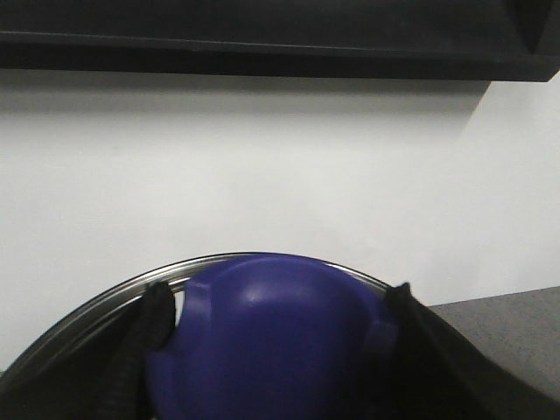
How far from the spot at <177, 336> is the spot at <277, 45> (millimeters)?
248 mm
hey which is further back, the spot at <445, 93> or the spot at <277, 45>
the spot at <445, 93>
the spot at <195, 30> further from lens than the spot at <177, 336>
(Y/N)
Y
